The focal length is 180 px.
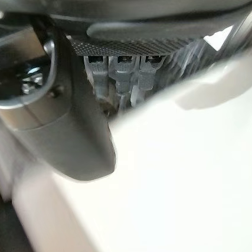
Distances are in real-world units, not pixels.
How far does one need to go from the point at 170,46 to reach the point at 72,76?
43mm

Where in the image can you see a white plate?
(186,175)

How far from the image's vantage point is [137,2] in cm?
4.9

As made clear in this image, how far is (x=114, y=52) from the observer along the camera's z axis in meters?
0.081

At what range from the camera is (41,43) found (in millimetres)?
50

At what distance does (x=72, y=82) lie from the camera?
0.197 ft

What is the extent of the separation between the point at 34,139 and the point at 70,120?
0.015 meters

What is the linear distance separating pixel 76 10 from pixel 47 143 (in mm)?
45

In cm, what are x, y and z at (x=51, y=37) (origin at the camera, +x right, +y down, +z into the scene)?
(-2.2, -2.6, 5.1)

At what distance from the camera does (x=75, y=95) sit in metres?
0.062

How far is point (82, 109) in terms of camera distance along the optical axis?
0.066 m

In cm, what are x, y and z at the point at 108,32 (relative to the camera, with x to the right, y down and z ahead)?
(-0.6, -3.2, 6.1)

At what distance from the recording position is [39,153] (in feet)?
0.228

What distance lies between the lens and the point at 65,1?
46 mm

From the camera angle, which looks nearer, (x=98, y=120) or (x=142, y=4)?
(x=142, y=4)

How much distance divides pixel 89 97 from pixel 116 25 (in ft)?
0.087
